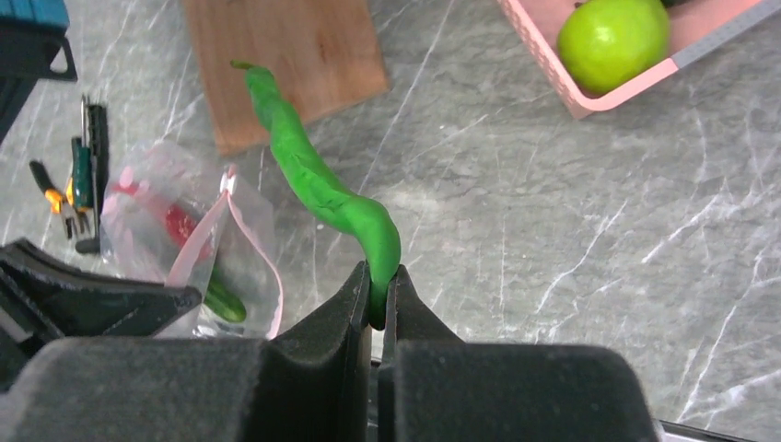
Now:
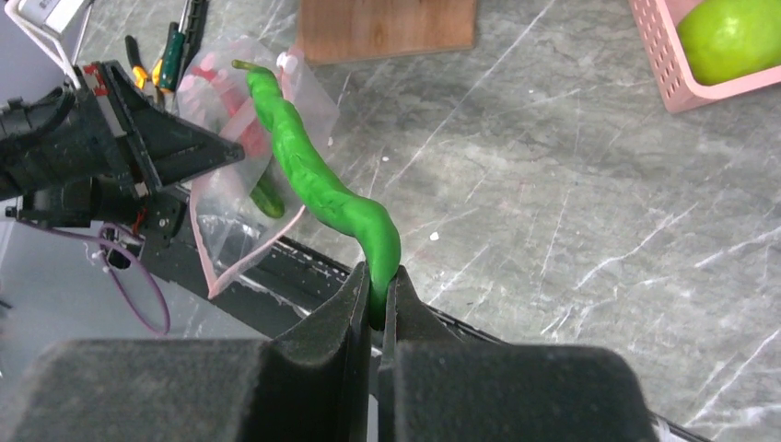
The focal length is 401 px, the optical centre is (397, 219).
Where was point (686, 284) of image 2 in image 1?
[639, 281]
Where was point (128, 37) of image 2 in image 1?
[33, 161]
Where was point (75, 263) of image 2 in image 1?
hidden
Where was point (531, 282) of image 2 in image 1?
[493, 315]
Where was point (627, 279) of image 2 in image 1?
[583, 290]
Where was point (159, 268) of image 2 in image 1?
hidden
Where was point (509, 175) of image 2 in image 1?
[443, 215]
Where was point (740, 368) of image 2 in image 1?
[712, 352]
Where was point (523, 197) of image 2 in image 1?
[463, 233]
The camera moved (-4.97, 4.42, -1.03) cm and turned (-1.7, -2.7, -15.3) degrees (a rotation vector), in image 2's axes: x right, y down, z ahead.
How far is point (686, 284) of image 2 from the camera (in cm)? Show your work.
In image 1: (639, 281)
Lens distortion: small
With the camera's turn undone = (639, 281) rotated by (1.7, 2.7, 15.3) degrees = (639, 336)
Parallax in y = 336 − 284 = 52 px
Pixels from centre = 336 − 219 = 117 px
Depth = (focal length × move down − pixels from centre × move ahead) / parallax = (401 × 4.42 − 117 × (-1.03)) / 52 = (1772.42 − (-120.51)) / 52 = 1892.93 / 52 = 36.4 cm
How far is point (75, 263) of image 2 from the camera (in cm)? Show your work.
In image 1: hidden, so can't triangulate
Depth ≈ 63.7 cm
